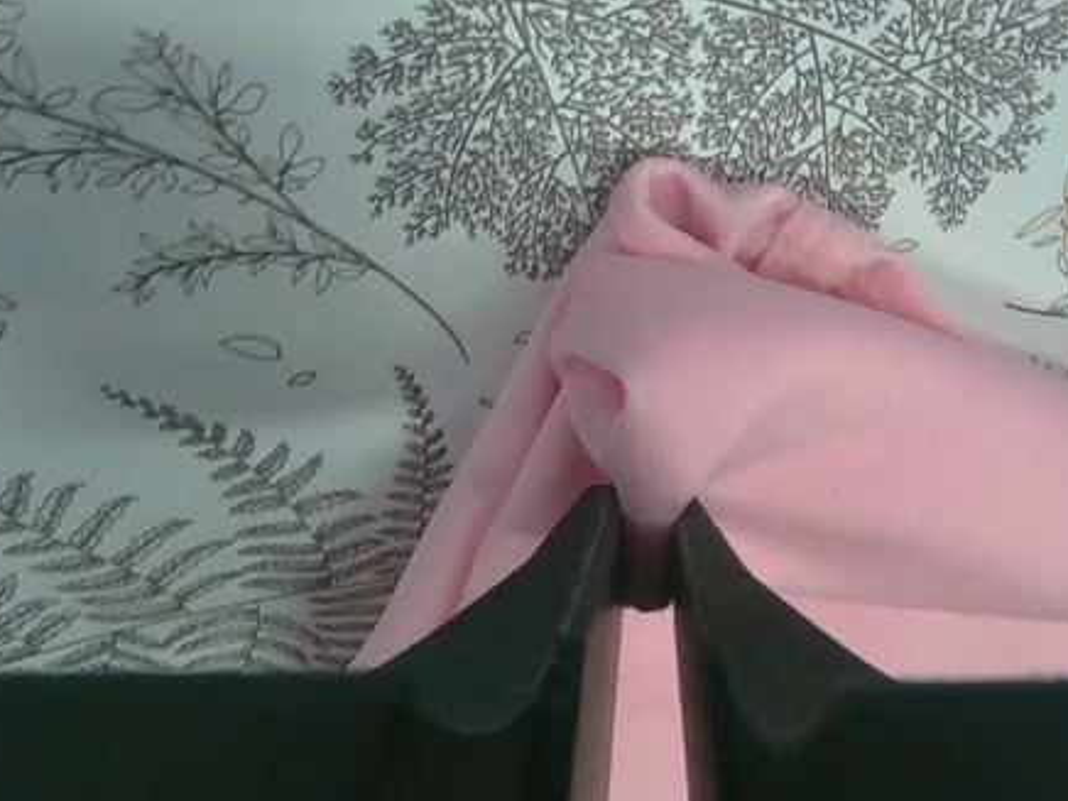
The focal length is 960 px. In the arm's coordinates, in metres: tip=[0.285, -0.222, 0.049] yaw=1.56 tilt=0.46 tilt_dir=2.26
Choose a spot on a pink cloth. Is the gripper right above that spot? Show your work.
Pink cloth: at (966, 513)
Where the gripper would land: (640, 514)
Error right in the image ≈ 0.056 m
Error up in the image ≈ -0.009 m
Image right, in the arm's axes = (cos(yaw), sin(yaw)) = (cos(1.56), sin(1.56)) = (0.011, 1.000)
Image up, in the arm's axes = (-sin(yaw), cos(yaw)) = (-1.000, 0.011)
Move = error right · image right + error up · image up = 0.056 · (0.011, 1.000) + (-0.009) · (-1.000, 0.011) = (0.010, 0.056) m
New position = tip + move = (0.285, -0.222) + (0.010, 0.056) = (0.295, -0.166) m
Distance to move = √(0.010² + 0.056²) = 0.057 m
Lined up (within 0.02 m)? 0.057 ≥ 0.02, so no
